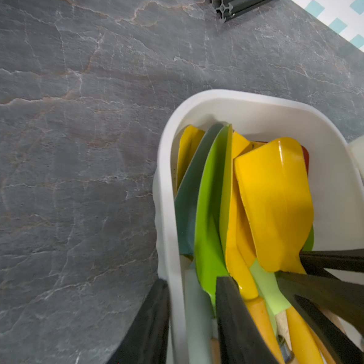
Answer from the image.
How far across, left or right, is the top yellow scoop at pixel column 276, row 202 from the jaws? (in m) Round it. 0.07 to the right
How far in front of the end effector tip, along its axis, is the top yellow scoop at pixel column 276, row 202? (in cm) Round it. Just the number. 7
